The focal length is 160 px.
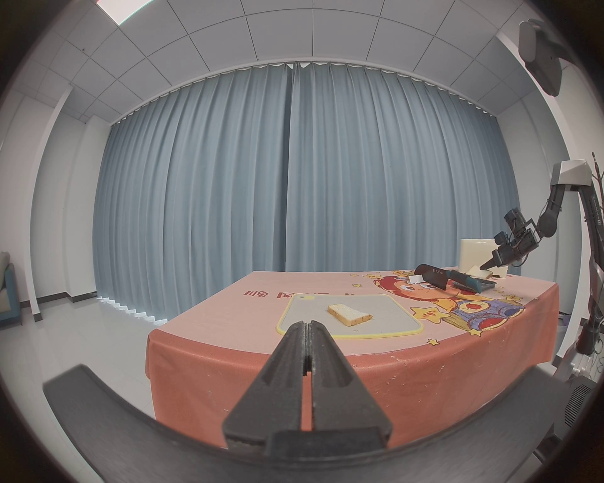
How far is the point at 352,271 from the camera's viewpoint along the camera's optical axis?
1.246m

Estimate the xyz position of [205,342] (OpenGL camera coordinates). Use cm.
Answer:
(-14.2, -15.2, -20.0)

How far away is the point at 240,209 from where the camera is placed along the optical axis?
1.285 m

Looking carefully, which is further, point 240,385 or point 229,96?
point 229,96

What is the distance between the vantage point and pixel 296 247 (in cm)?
125.0

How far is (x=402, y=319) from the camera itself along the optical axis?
26.1 cm

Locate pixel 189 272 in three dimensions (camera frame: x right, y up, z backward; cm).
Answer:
(-101.4, -28.8, -130.3)

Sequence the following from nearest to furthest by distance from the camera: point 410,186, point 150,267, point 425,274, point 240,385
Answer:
point 240,385
point 425,274
point 410,186
point 150,267

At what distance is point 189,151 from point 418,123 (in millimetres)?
2299

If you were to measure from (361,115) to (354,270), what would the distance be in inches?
55.45

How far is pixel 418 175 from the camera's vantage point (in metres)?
1.239

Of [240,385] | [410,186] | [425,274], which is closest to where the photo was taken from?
[240,385]

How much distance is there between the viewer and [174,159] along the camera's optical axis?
1.301 meters

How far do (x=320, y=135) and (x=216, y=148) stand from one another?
922 mm

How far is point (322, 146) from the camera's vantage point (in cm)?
125.0

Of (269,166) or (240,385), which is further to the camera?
(269,166)

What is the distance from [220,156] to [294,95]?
90.3 centimetres

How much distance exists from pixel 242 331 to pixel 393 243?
131.9 cm

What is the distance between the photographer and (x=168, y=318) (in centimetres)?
129.9

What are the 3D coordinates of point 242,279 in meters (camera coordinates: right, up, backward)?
(-0.225, -0.150, -0.598)

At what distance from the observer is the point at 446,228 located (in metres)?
1.229

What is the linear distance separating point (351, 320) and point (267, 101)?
1827 mm
